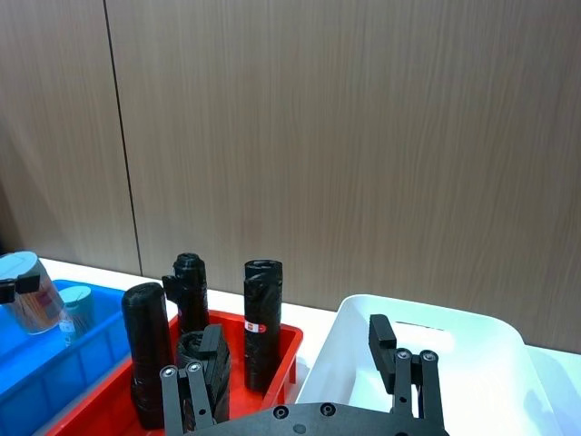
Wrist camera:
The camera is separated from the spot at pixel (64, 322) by 19.6 in.
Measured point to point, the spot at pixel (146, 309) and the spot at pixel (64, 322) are 9.2 in apart.
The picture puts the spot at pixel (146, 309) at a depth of 13.9 in.
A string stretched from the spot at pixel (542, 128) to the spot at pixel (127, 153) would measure 26.1 in.
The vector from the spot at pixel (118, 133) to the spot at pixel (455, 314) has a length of 24.7 in.
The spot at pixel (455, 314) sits 16.7 in from the camera.
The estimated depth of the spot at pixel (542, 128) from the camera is 17.9 in.
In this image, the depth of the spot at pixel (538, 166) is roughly 18.5 in.
